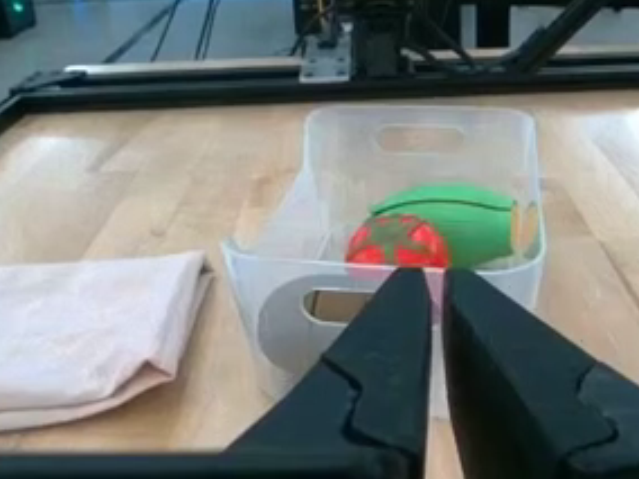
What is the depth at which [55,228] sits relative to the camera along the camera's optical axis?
51.5cm

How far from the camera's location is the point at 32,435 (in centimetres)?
33.6

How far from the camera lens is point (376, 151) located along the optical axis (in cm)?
45.5

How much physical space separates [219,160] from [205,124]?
93 millimetres

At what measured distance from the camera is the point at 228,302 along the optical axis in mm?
420

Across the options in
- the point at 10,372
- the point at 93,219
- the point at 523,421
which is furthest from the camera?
the point at 93,219

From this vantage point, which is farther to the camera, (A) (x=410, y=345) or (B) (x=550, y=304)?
(B) (x=550, y=304)

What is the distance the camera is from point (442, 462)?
0.303 meters

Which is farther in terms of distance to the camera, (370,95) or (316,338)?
(370,95)

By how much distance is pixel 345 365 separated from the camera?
75 mm

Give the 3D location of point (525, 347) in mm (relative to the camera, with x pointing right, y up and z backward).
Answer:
(22, -12, -78)

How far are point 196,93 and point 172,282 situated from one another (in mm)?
372

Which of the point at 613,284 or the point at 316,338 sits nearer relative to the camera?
the point at 316,338

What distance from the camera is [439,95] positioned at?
706mm

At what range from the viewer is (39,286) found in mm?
417

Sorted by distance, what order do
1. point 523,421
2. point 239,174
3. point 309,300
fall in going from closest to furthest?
point 523,421 < point 309,300 < point 239,174

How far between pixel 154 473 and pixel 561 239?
1.463 feet

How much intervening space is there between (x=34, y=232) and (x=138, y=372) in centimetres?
21.5

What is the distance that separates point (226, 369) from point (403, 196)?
136mm

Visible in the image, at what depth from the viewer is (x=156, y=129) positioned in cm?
67.8

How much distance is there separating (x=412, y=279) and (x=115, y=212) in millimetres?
458

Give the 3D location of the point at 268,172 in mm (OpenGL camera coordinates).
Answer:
(-39, 54, -577)

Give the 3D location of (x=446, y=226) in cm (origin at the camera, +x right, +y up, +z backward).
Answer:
(7.0, 0.8, -39.5)
